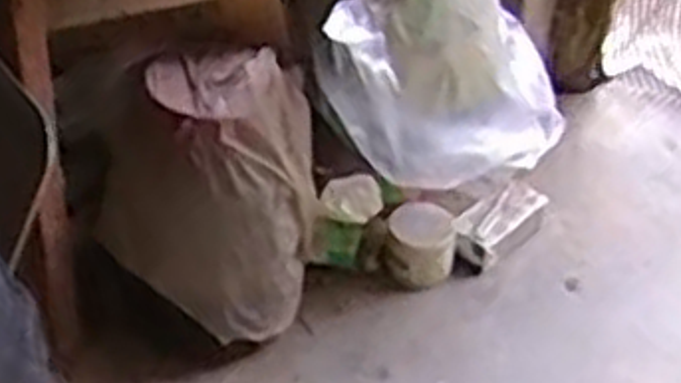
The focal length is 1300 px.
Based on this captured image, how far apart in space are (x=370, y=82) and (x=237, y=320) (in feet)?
0.85

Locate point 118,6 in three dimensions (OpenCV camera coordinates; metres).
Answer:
(-0.193, -0.161, 1.118)

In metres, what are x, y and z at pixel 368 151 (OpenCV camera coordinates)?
(0.025, -0.036, 1.195)

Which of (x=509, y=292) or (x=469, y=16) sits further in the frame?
(x=509, y=292)

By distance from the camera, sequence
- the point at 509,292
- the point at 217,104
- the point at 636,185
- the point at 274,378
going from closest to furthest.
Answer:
1. the point at 217,104
2. the point at 274,378
3. the point at 509,292
4. the point at 636,185

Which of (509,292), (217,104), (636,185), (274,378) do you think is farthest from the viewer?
(636,185)

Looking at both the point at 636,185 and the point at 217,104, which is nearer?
the point at 217,104

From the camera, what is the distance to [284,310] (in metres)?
1.24

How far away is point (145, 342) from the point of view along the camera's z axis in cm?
122.7

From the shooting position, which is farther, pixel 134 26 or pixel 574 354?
pixel 574 354

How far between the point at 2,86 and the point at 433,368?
518 millimetres

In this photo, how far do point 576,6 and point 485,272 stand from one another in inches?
12.62

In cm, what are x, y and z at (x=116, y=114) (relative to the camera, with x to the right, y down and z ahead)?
(-20.2, -6.9, 115.7)

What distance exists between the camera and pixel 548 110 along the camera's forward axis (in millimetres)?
1272

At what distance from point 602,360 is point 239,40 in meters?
0.47

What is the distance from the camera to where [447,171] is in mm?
1261

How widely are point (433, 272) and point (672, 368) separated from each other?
242mm

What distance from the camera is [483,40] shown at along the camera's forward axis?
1179mm

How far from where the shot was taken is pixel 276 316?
1232mm

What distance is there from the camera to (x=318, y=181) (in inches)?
48.45

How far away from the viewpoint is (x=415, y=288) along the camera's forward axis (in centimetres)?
132.9

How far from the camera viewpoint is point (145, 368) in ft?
3.98

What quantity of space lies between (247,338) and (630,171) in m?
0.52
